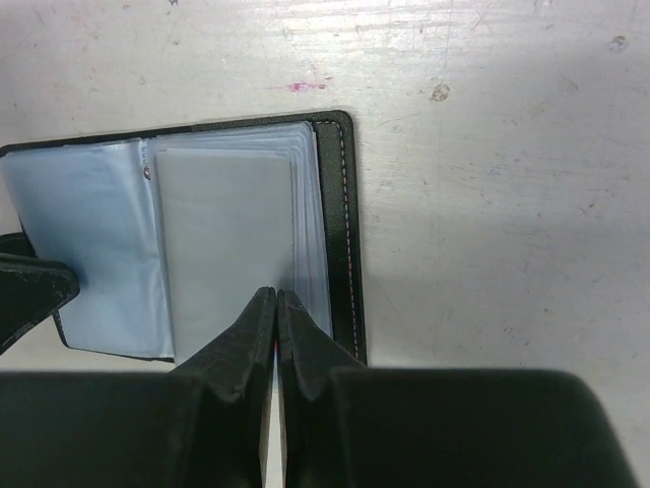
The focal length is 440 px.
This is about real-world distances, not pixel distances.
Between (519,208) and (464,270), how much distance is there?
0.084ft

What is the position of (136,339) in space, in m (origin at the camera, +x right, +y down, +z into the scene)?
(-0.087, 0.044, 0.196)

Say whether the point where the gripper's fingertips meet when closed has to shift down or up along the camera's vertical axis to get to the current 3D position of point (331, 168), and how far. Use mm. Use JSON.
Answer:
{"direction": "up", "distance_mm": 43}

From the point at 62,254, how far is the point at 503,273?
0.181 m

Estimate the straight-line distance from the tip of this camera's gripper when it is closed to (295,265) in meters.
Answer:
0.014

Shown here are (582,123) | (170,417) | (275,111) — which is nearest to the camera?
(170,417)

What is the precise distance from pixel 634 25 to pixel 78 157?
185 millimetres

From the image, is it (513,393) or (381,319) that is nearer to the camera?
(513,393)

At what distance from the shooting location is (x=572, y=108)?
0.409 ft

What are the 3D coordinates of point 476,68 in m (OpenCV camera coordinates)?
(0.042, -0.049, 0.127)

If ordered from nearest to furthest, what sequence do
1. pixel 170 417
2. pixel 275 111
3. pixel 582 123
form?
pixel 170 417 → pixel 582 123 → pixel 275 111

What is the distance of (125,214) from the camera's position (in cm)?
17.2

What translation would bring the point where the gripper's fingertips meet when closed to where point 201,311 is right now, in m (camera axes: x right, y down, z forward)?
(-0.033, 0.009, 0.027)

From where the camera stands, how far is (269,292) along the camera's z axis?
0.137m

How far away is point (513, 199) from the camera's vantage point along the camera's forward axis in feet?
0.447

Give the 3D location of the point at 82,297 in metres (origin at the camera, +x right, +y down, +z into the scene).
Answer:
(-0.113, 0.025, 0.196)

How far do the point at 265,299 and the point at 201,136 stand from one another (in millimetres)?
65

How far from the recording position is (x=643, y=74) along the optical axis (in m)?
0.118

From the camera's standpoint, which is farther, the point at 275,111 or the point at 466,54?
the point at 275,111

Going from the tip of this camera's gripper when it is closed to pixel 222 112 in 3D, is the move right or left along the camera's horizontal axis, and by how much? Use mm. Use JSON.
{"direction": "left", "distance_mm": 19}

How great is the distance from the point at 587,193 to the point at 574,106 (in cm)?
2.5

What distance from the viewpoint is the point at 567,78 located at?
0.123 metres

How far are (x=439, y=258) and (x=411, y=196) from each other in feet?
0.074

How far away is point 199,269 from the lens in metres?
0.169

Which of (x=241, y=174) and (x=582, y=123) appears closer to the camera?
(x=582, y=123)

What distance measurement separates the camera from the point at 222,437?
4.5 centimetres

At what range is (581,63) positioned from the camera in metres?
0.121
